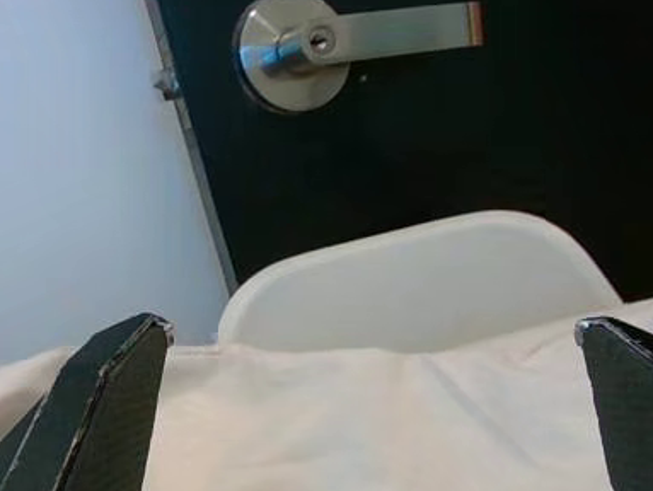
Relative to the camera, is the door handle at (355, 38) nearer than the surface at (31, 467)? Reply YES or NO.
NO.
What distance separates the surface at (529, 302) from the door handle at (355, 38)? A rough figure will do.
181 mm.
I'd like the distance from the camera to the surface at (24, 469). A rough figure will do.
71 mm.
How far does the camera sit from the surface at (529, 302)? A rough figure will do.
394 mm.
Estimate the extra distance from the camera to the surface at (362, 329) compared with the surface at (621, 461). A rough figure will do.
298 mm.
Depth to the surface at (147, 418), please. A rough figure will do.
98 mm.
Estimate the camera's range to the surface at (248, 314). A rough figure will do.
398 mm.
